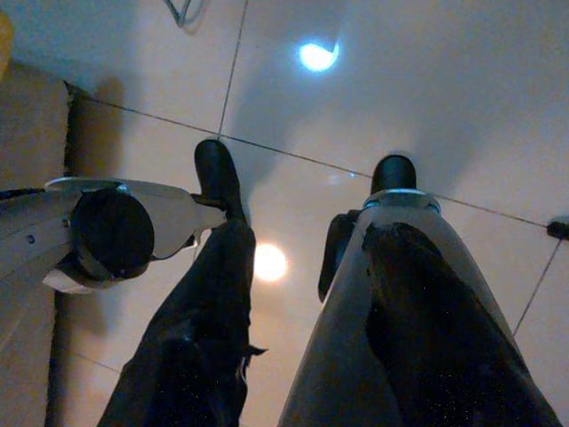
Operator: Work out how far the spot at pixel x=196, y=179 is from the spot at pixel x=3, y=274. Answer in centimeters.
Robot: approximately 43.4 cm
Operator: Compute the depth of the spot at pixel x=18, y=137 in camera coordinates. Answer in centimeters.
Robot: approximately 52.8 cm
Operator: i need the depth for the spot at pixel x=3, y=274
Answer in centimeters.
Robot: approximately 22.0 cm
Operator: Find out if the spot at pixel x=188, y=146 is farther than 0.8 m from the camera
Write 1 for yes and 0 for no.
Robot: 0
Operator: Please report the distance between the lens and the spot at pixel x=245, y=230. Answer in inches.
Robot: approximately 3.8 in
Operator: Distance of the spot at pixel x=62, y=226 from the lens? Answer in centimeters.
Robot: approximately 26.5 cm
